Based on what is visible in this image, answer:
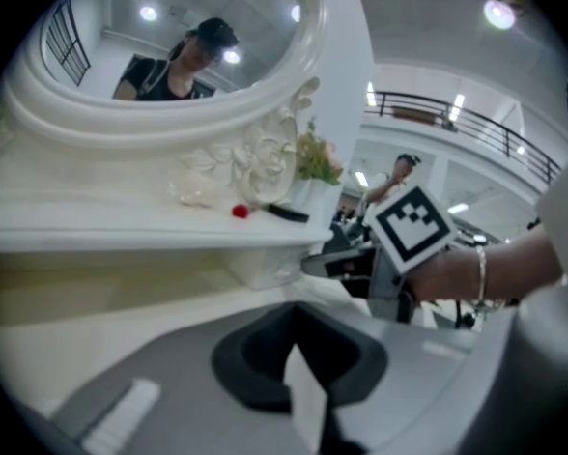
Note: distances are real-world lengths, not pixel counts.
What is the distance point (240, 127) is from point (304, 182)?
0.27m

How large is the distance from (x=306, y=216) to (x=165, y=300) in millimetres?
261

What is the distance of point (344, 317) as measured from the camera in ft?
0.24

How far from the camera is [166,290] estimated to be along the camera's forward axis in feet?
0.43

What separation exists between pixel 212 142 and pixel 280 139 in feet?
0.44

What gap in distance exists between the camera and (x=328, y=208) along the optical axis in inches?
27.06

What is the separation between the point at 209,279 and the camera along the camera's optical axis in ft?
0.58

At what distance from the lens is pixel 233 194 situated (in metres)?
0.23

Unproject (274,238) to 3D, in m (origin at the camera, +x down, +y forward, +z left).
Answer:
(0.011, 0.145, 0.009)

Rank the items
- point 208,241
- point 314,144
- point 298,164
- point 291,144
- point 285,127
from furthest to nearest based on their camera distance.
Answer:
point 298,164 → point 314,144 → point 291,144 → point 285,127 → point 208,241

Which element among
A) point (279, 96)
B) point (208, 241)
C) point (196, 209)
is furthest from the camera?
point (279, 96)

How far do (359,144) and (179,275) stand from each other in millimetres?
3144

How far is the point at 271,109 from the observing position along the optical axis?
0.20 meters

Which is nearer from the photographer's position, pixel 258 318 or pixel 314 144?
pixel 258 318

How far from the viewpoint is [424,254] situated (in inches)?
3.57

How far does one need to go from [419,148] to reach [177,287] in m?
2.95

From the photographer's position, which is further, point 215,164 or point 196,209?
point 215,164

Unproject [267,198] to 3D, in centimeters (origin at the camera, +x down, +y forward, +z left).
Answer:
(-5.7, 28.3, 3.3)

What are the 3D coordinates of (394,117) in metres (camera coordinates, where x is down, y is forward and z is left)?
(-2.037, 1.870, -1.978)

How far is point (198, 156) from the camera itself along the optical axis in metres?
0.17

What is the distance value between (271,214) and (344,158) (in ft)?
1.87

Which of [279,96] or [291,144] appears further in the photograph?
[291,144]

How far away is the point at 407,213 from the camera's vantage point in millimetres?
105
